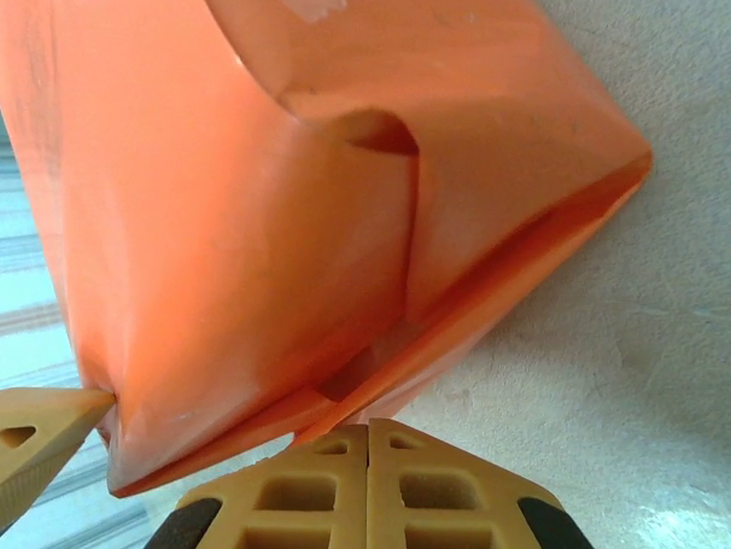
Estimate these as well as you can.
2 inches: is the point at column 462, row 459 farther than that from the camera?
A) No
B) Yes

B) Yes

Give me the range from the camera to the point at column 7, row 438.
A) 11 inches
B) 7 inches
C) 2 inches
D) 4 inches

D) 4 inches

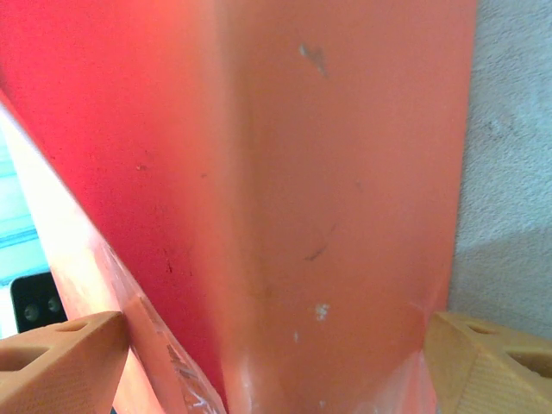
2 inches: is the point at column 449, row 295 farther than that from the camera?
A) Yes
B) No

A) Yes

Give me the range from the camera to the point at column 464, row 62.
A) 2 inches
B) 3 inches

B) 3 inches

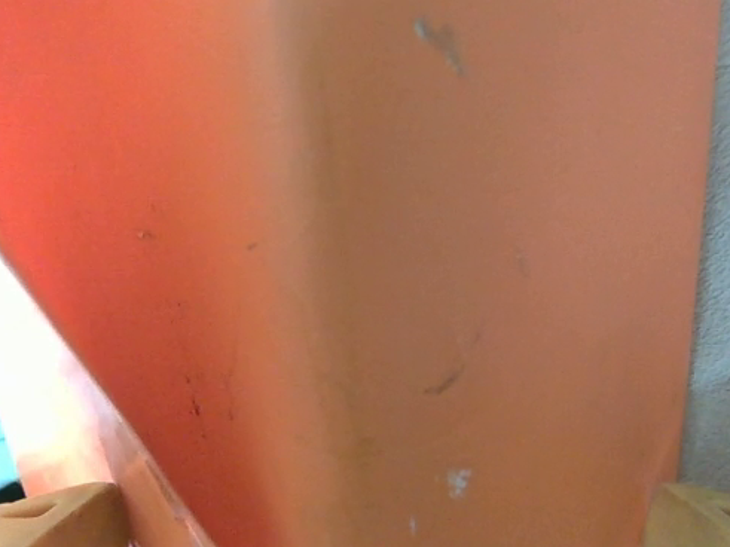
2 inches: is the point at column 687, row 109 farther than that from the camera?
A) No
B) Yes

B) Yes

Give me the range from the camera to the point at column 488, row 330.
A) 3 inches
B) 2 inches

A) 3 inches

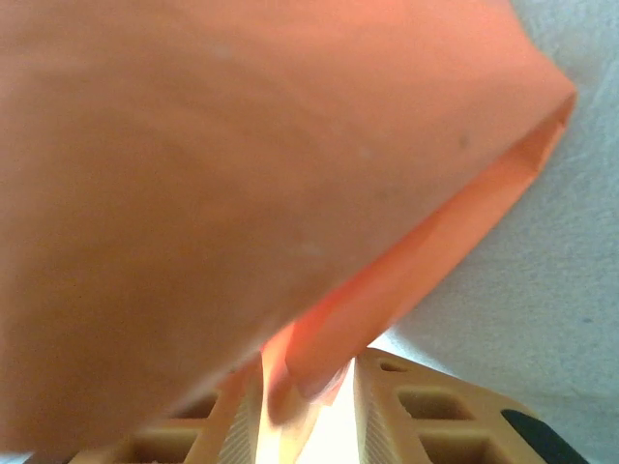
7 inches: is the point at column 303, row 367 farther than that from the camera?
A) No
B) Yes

A) No

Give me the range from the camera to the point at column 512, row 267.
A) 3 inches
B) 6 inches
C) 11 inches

A) 3 inches

